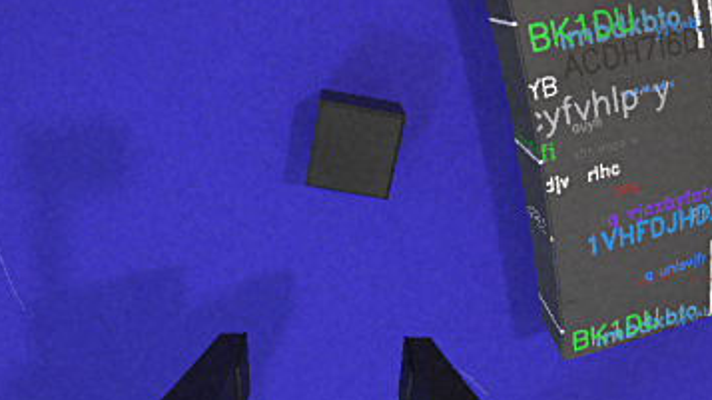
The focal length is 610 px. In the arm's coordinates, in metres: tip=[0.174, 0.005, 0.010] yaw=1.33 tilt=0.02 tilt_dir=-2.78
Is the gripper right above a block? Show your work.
Block: at (356, 145)
Where the gripper would land: (330, 220)
Offset right in the image ~ 0.008 m
Offset up in the image ~ 0.036 m
Image right, in the arm's axes = (cos(yaw), sin(yaw)) = (cos(1.33), sin(1.33)) = (0.238, 0.971)
Image up, in the arm's axes = (-sin(yaw), cos(yaw)) = (-0.971, 0.238)
Move = offset right * image right + offset up * image up = 0.008 * (0.238, 0.971) + 0.036 * (-0.971, 0.238) = (-0.033, 0.016) m
Target = tip + move = (0.174, 0.005) + (-0.033, 0.016) = (0.141, 0.021) m
Distance to move = sqrt((-0.033)**2 + 0.016**2) = 0.037 m
Lined up (within 0.02 m)? 0.037 >= 0.02, so no
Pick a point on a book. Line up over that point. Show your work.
Book: at (679, 83)
Where the gripper would land: (330, 220)
Offset right in the image ~ 0.115 m
Offset up in the image ~ 0.065 m
Image right, in the arm's axes = (cos(yaw), sin(yaw)) = (cos(1.33), sin(1.33)) = (0.238, 0.971)
Image up, in the arm's axes = (-sin(yaw), cos(yaw)) = (-0.971, 0.238)
Move = offset right * image right + offset up * image up = 0.115 * (0.238, 0.971) + 0.065 * (-0.971, 0.238) = (-0.036, 0.127) m
Target = tip + move = (0.174, 0.005) + (-0.036, 0.127) = (0.138, 0.132) m
Distance to move = sqrt((-0.036)**2 + 0.127**2) = 0.132 m
Lined up before moving (within 0.02 m)? 0.132 >= 0.02, so no
